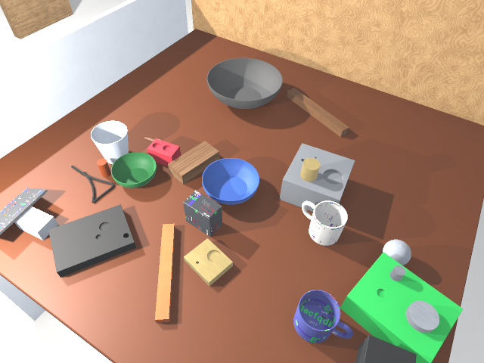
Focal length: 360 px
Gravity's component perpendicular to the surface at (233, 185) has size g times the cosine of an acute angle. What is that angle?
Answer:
~0°
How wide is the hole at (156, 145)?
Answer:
~2.1 centimeters
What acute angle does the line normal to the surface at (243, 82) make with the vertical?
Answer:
~36°
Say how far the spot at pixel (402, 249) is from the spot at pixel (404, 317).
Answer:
~14.7 centimeters
